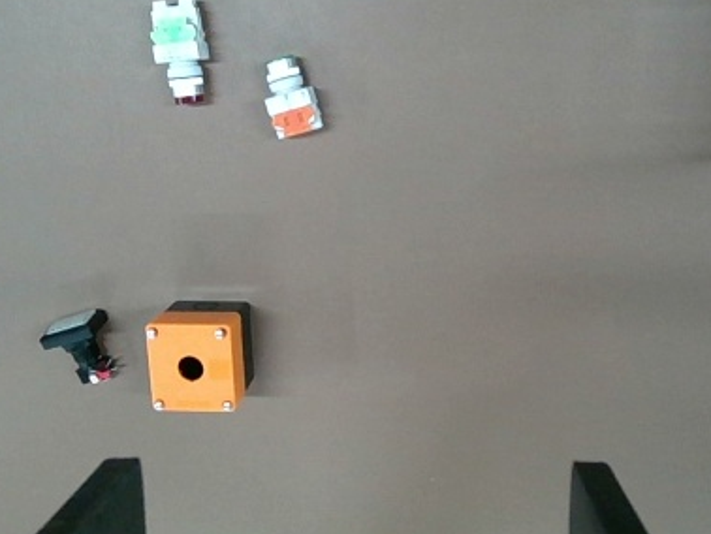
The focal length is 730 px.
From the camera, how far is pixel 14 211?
26.30 inches

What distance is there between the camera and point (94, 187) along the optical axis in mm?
653

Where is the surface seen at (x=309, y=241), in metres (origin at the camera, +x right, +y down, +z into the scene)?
(-0.039, -0.023, 0.642)

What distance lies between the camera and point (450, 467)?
683mm

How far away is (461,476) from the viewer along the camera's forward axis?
684 millimetres

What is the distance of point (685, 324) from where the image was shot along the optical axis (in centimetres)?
62.0

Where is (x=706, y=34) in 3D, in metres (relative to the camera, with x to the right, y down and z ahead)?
(0.281, -0.186, 0.556)

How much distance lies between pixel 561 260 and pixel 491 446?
18.6cm

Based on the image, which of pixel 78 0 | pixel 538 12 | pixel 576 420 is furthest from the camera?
pixel 576 420

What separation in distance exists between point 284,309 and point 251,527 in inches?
8.93

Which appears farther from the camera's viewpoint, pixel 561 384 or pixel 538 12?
pixel 561 384

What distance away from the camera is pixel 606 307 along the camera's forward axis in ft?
2.049

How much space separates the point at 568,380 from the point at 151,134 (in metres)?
0.425

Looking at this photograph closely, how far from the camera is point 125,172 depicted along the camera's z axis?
0.646 m

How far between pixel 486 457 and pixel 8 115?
0.524 m

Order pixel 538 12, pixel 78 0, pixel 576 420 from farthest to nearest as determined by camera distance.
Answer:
pixel 576 420
pixel 78 0
pixel 538 12

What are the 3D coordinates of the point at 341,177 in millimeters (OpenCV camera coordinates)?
(-11, -77, 624)

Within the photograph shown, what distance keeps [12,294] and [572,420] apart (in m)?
0.525

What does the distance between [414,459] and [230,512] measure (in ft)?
0.619

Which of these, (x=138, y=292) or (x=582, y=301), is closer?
(x=582, y=301)

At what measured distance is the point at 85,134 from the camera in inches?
25.23

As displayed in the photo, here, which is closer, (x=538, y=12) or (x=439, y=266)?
(x=538, y=12)

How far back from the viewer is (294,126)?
589mm
